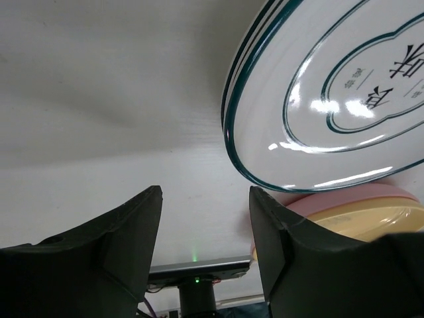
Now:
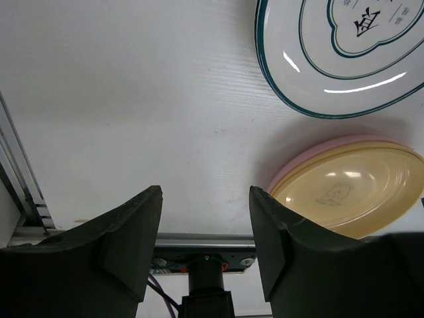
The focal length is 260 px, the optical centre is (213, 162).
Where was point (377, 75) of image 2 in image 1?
[383, 143]
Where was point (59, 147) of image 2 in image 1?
[6, 232]
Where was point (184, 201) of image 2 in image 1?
[165, 246]
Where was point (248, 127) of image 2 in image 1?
[227, 192]
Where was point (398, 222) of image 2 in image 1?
hidden
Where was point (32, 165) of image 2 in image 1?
out of view
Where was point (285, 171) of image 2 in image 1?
hidden
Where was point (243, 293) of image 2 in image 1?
[238, 285]
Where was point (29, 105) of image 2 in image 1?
out of view
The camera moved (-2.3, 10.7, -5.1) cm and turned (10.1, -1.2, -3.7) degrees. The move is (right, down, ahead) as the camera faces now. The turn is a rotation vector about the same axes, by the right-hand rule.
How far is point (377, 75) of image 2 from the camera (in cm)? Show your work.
In image 1: (383, 143)
Lens distortion: small
Without the rotation = (383, 143) rotated by (-10.1, 1.2, 3.7) degrees = (391, 200)
Parallax in y = 200 − 75 = 125 px
Pixels from centre = 200 − 162 = 38 px
Depth = (focal length × move down − pixels from centre × move ahead) / parallax = (260 × 10.7 − 38 × (-5.1)) / 125 = (2782 − (-193.8)) / 125 = 2975.8 / 125 = 23.8 cm
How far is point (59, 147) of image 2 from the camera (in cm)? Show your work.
In image 1: (6, 232)
Lens distortion: small
Without the rotation = (6, 232) rotated by (-10.1, 1.2, 3.7) degrees = (-3, 268)
Parallax in y = 268 − 147 = 121 px
Pixels from centre = 268 − 162 = 106 px
Depth = (focal length × move down − pixels from centre × move ahead) / parallax = (260 × 10.7 − 106 × (-5.1)) / 121 = (2782 − (-540.6)) / 121 = 3322.6 / 121 = 27.5 cm
